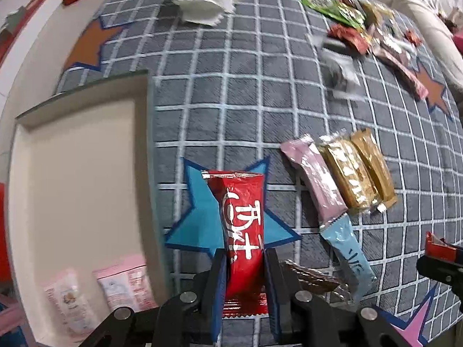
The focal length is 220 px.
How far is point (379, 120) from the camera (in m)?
0.25
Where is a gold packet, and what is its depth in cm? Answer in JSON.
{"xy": [364, 140], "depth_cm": 22.9}
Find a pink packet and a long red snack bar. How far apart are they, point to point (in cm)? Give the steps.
Pink packet: at (124, 283), depth ≈ 17.5 cm
Long red snack bar: at (238, 191), depth ≈ 11.5 cm
Difference in the image plane ≈ 14.0 cm
Depth difference = 17.5 - 11.5 = 6.0 cm
Total distance = √(difference in the image plane² + depth difference²) = √(14.0² + 6.0²) = 15.2 cm
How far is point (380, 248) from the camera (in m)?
0.23
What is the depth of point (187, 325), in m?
0.06
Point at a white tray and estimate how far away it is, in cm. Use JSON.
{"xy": [81, 206], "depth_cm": 19.0}
